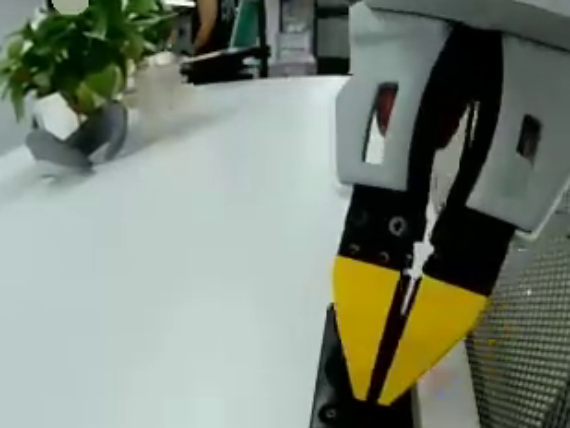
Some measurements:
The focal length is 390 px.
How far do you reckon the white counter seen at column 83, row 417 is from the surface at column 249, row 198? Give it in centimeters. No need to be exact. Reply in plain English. approx 24 centimeters
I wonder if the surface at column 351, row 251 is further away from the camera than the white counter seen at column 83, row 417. no
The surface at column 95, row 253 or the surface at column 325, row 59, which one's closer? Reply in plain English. The surface at column 95, row 253, it seems.
